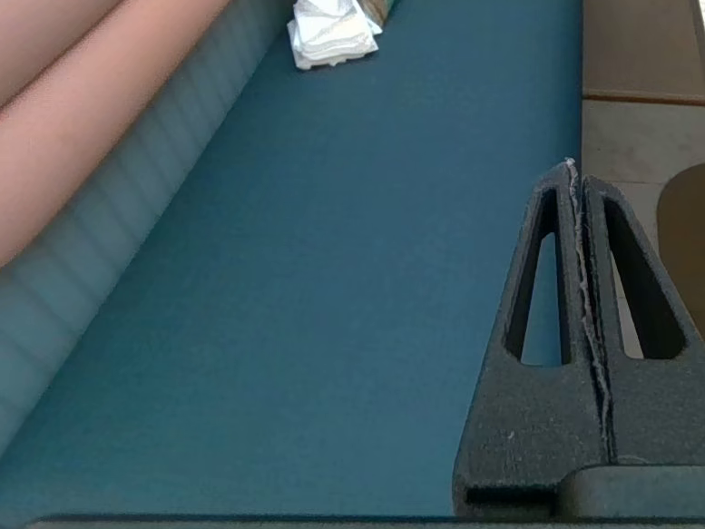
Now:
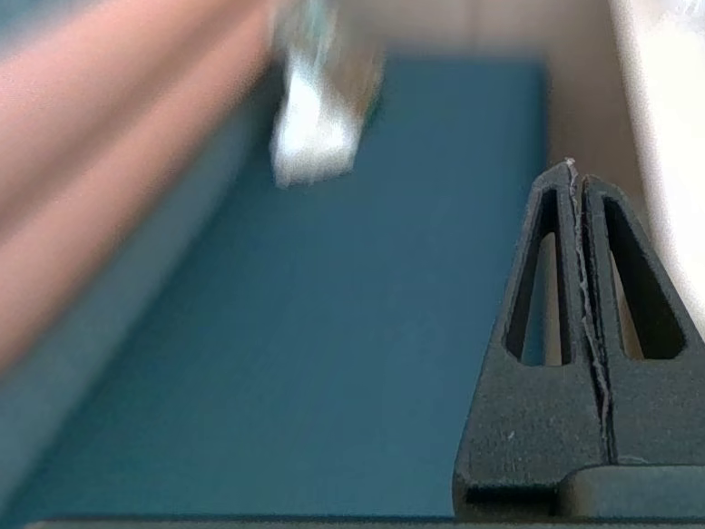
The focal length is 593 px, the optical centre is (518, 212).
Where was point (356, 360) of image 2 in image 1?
[385, 252]
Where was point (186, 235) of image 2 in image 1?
[205, 124]
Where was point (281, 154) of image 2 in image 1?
[300, 35]
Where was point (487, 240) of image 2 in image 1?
[521, 129]
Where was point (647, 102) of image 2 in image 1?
out of view
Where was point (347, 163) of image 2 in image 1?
[371, 46]
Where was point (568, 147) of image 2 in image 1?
[606, 37]
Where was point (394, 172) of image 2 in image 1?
[420, 58]
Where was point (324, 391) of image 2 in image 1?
[353, 282]
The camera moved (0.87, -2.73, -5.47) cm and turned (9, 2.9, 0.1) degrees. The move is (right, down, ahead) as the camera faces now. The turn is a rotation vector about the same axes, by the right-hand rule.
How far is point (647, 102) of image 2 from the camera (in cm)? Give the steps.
Same point in image 1: out of view, so can't triangulate
Depth ≈ 65.0 cm
